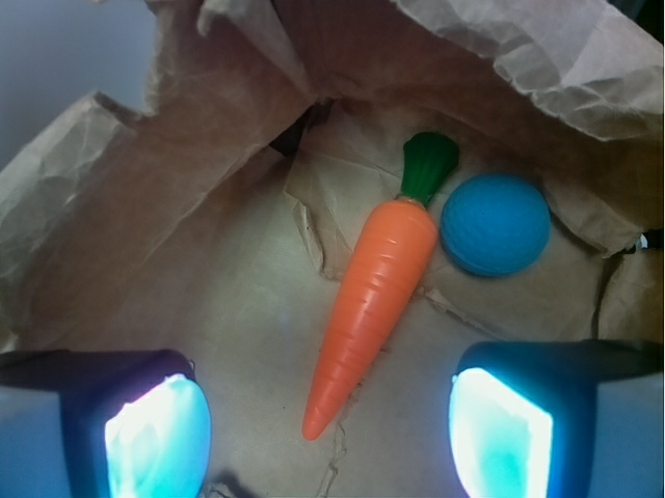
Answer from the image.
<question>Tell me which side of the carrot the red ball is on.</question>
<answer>The ball is blue, not red; it's right of the carrot.</answer>
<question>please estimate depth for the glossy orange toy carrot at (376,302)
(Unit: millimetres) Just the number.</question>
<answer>129</answer>
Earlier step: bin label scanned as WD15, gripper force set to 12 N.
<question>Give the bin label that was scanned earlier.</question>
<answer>WD15</answer>
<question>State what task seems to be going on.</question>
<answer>The gripper seems to be reaching in to pick up one of the toys lying on the brown paper.</answer>
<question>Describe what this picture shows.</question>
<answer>A toy carrot with a green top and a textured blue ball lie on crumpled brown paper, with two glowing gripper fingers at the bottom corners.</answer>
